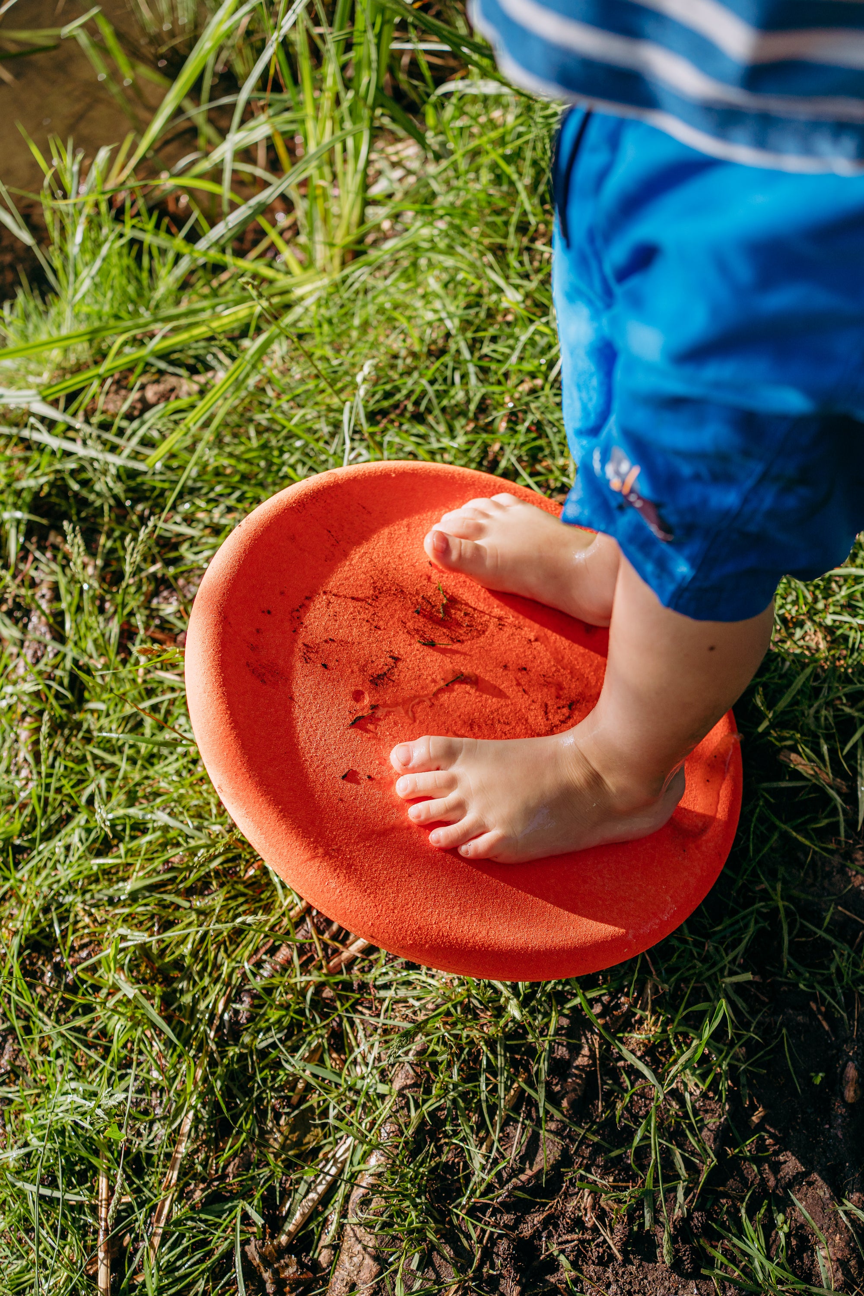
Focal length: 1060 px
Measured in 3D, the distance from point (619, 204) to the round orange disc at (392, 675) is 10 inches.
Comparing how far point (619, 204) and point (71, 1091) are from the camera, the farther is point (71, 1091).
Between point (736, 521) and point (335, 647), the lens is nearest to point (736, 521).
